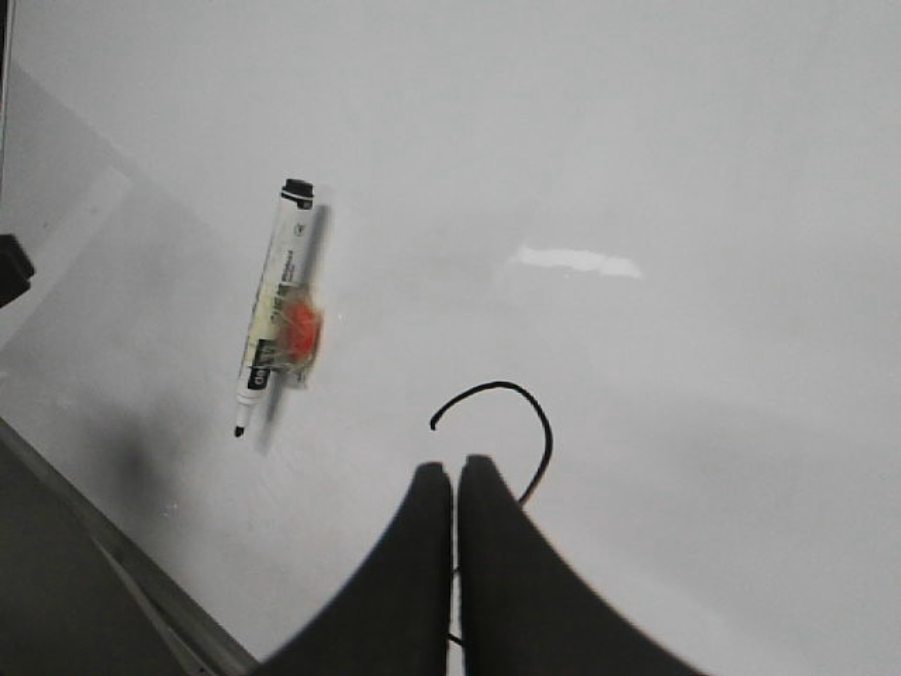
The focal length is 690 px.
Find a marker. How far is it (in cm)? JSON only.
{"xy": [278, 309], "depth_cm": 34.7}
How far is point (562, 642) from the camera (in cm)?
6.5
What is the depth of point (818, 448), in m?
0.197
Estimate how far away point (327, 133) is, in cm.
35.2
